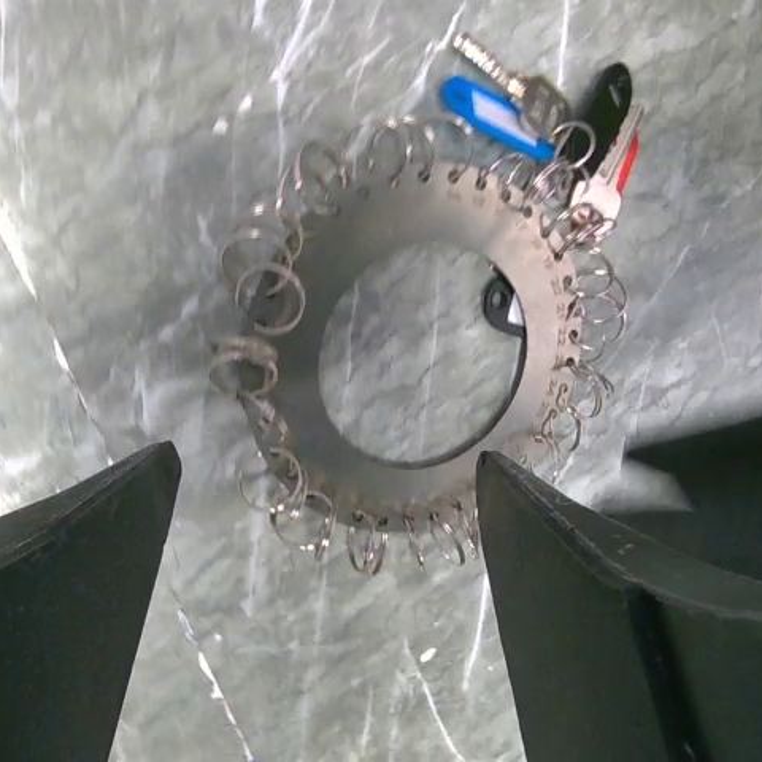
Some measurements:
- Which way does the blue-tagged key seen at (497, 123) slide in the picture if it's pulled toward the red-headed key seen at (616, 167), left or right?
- Right.
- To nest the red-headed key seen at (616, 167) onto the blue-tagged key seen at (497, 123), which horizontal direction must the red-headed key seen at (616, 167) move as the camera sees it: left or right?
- Left.
